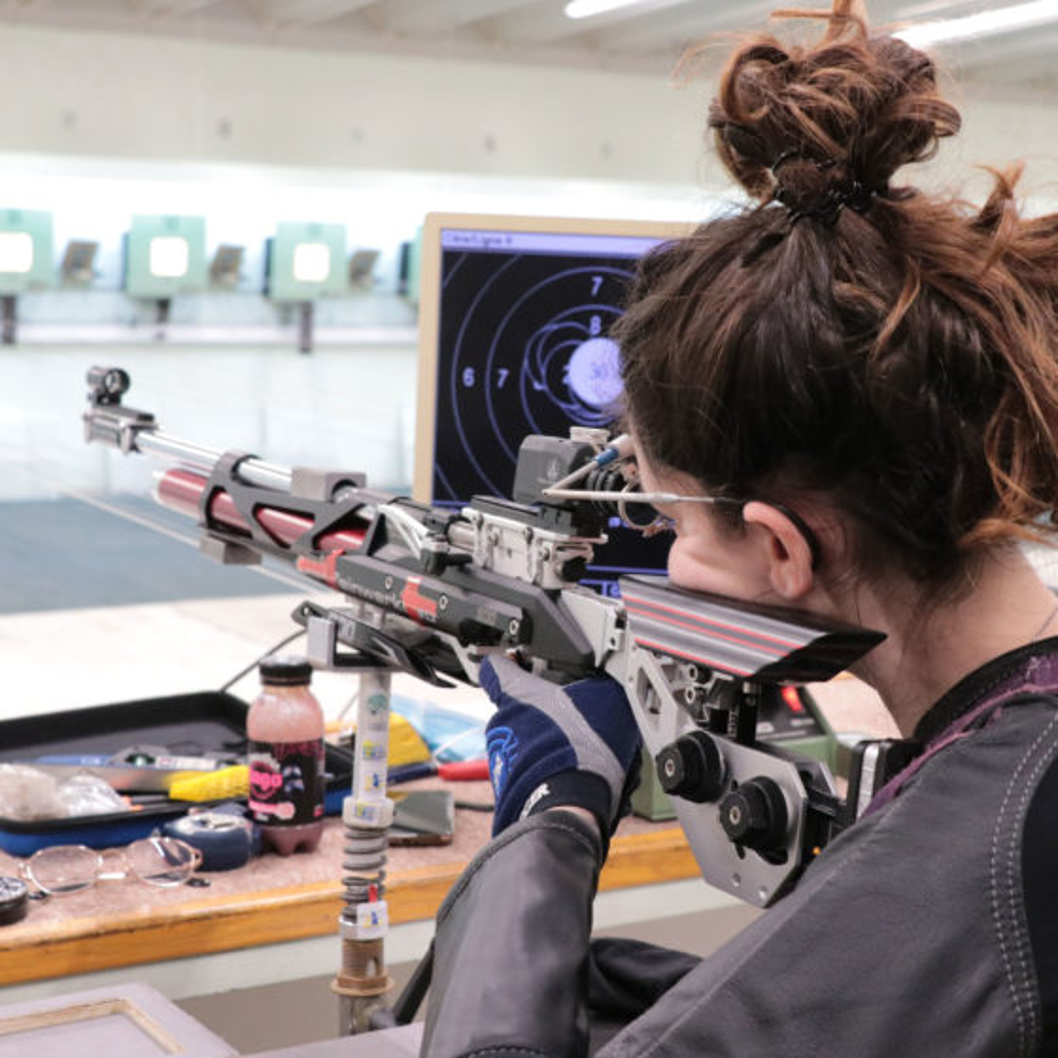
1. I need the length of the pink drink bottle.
about 19 centimeters
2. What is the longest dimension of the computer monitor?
about 40 centimeters
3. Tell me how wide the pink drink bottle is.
about 7 centimeters
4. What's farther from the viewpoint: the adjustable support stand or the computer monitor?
the computer monitor
